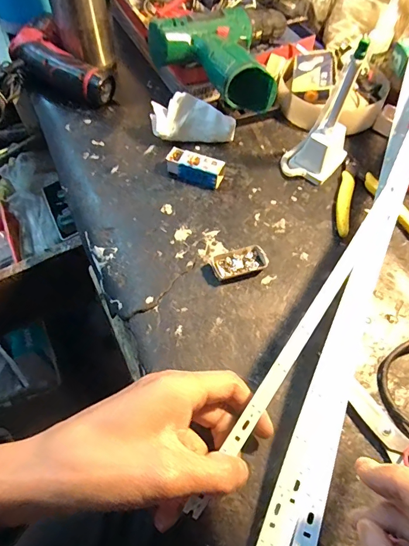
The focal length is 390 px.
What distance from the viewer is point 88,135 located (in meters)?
0.466

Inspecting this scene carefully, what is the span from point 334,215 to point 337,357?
0.170 m

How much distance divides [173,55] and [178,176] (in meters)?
0.133

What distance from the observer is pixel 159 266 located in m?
0.363

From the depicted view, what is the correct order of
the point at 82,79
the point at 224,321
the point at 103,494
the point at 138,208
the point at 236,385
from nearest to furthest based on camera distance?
the point at 103,494 → the point at 236,385 → the point at 224,321 → the point at 138,208 → the point at 82,79

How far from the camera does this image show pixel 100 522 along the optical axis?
397 mm

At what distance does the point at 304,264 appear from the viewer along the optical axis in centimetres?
36.8

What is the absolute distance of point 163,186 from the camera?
420 millimetres

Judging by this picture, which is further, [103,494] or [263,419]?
[263,419]

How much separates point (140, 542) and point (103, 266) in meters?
0.309

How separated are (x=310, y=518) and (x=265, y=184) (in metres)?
0.315

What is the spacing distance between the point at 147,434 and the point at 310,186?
1.066ft

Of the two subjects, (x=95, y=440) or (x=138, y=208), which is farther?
(x=138, y=208)

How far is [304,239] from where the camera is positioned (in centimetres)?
38.5

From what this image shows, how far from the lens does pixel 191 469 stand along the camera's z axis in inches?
8.22

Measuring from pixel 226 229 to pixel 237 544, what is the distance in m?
0.263

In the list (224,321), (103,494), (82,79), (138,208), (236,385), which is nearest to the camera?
(103,494)

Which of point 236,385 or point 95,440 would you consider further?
point 236,385

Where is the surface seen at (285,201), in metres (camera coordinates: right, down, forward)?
(0.086, -0.076, 0.414)

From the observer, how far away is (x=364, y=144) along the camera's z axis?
482mm

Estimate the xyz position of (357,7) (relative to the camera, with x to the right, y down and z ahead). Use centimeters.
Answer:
(19.7, -34.1, 50.6)

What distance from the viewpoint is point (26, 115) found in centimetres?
54.3

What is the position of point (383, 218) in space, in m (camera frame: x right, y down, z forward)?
(0.155, -0.047, 0.334)
